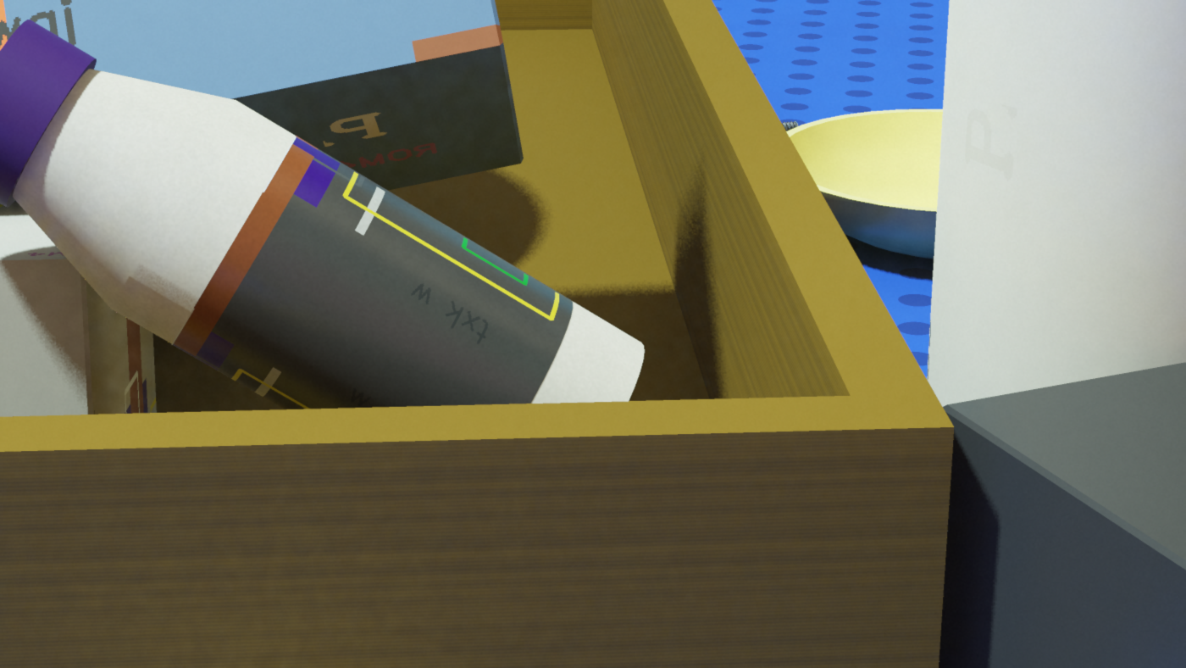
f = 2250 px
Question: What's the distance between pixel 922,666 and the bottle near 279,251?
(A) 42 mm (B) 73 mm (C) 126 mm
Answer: C

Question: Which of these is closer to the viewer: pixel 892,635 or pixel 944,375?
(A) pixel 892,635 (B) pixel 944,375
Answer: A

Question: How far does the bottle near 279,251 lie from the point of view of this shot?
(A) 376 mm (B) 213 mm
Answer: A

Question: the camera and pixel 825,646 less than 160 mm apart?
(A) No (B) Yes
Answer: A

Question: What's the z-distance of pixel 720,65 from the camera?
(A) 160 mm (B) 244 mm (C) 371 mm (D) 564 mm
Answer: D

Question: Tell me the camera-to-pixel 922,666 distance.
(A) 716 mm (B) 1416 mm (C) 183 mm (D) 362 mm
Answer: D

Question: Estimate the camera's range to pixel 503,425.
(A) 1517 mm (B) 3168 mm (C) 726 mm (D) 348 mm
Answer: D

